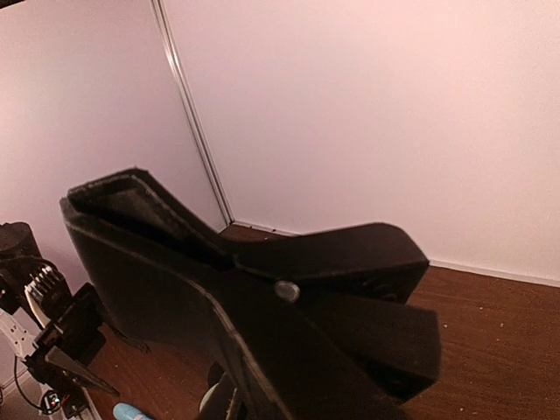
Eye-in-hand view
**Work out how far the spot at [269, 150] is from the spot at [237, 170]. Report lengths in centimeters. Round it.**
17

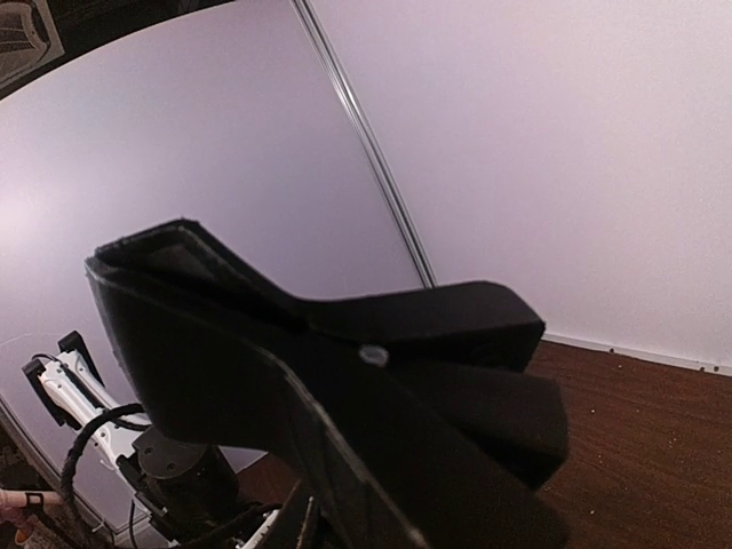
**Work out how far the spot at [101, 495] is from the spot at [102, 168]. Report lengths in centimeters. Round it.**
70

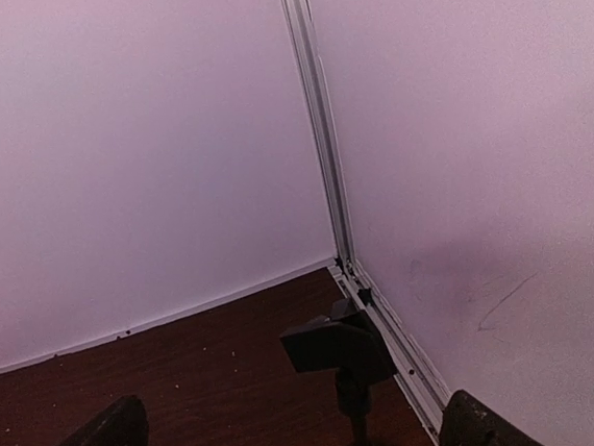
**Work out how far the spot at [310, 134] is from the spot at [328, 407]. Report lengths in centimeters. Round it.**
44

